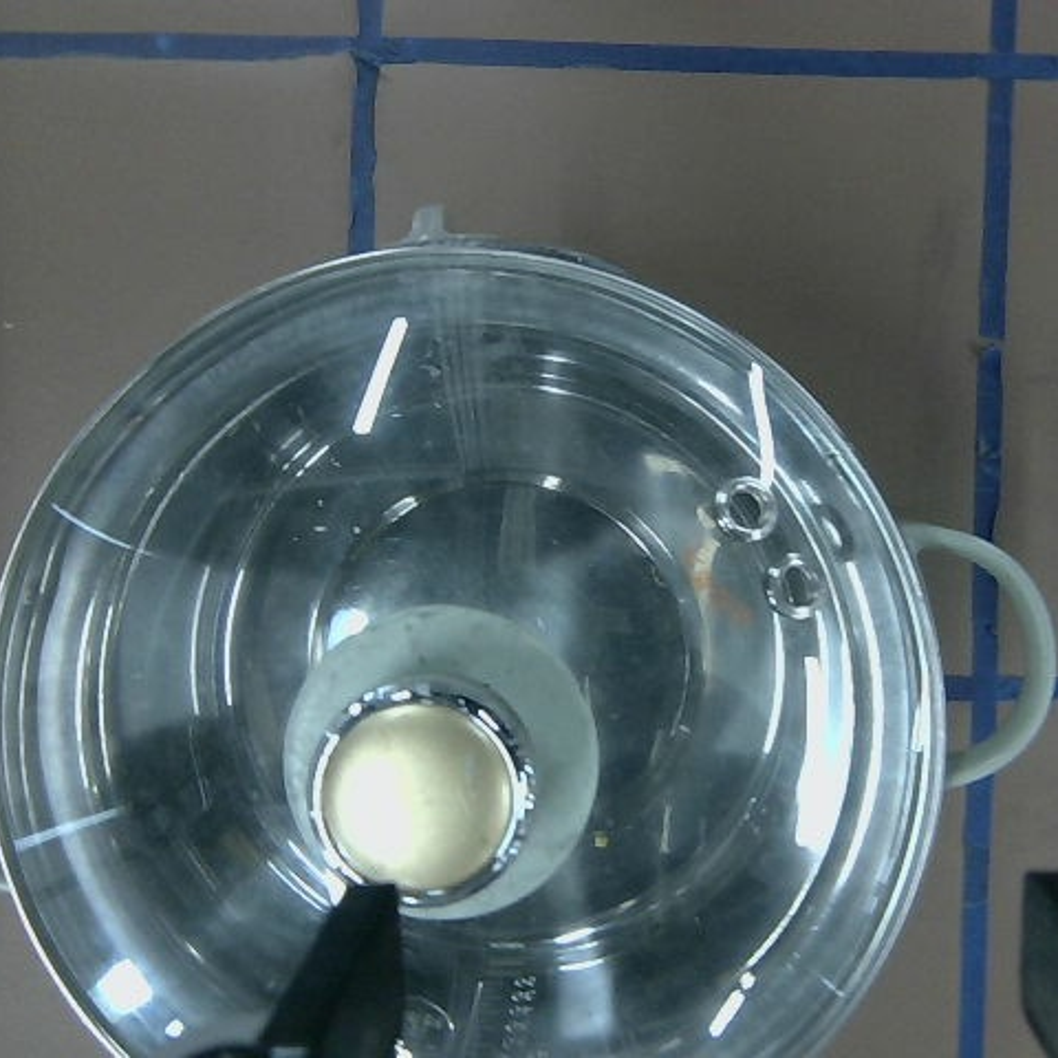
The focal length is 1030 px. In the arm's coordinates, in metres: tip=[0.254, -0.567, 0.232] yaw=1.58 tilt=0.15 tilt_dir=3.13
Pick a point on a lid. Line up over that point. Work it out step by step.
Lid: at (463, 583)
Where the gripper would land: (664, 717)
Gap right in the picture ≈ -0.069 m
Gap up in the picture ≈ 0.048 m
Picture right, in the arm's axes = (cos(yaw), sin(yaw)) = (cos(1.58), sin(1.58)) = (-0.009, 1.000)
Picture up, in the arm's axes = (-sin(yaw), cos(yaw)) = (-1.000, -0.009)
Move = gap right × picture right + gap up × picture up = -0.069 × (-0.009, 1.000) + 0.048 × (-1.000, -0.009) = (-0.047, -0.069) m
Target = tip + move = (0.254, -0.567) + (-0.047, -0.069) = (0.207, -0.636) m
Length of the move = √((-0.047)² + (-0.069)²) = 0.083 m
Already lined up (within 0.02 m)? 0.083 ≥ 0.02, so no
